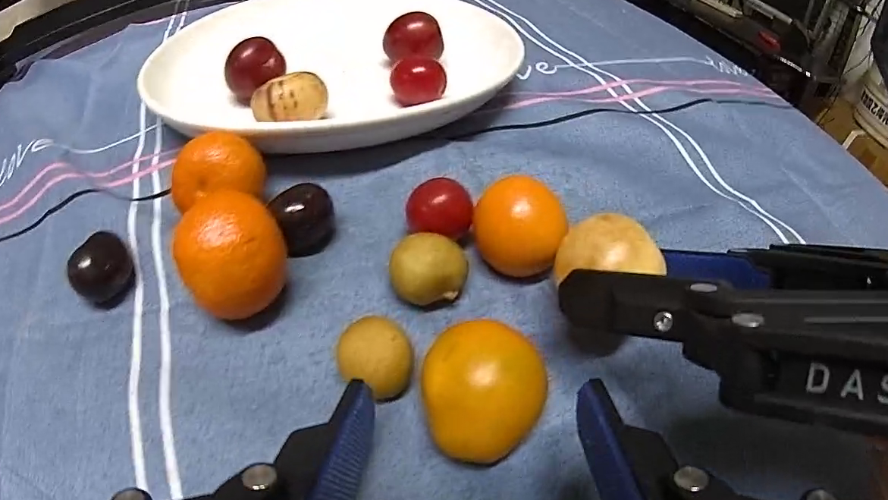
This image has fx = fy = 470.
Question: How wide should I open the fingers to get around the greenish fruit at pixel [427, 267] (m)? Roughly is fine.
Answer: 0.03 meters wide.

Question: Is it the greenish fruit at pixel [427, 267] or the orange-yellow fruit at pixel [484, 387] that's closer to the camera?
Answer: The nearer one is the orange-yellow fruit.

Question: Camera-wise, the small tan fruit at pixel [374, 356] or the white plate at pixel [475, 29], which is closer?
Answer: The small tan fruit is nearer the lens.

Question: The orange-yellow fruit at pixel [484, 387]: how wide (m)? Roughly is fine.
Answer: My estimate is 0.04 meters.

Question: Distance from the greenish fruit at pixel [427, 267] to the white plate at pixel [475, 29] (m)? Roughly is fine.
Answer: They're about 0.24 meters apart.

